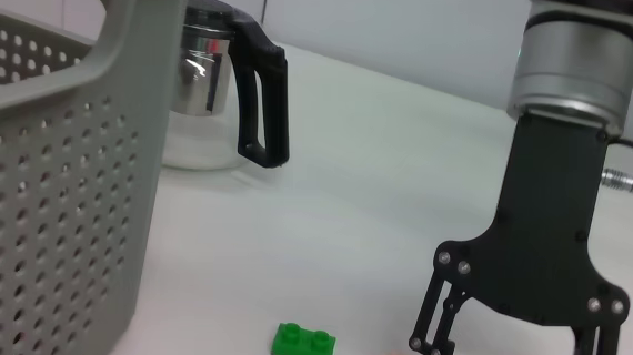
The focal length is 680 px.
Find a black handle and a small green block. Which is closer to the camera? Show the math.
Black handle: at (252, 52), depth ≈ 48.4 cm
Small green block: at (300, 345), depth ≈ 35.2 cm
Comparison: 35.2 < 48.4
Closer to the camera: small green block
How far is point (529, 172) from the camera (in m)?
0.308
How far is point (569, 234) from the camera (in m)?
0.301
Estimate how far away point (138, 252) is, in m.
0.316
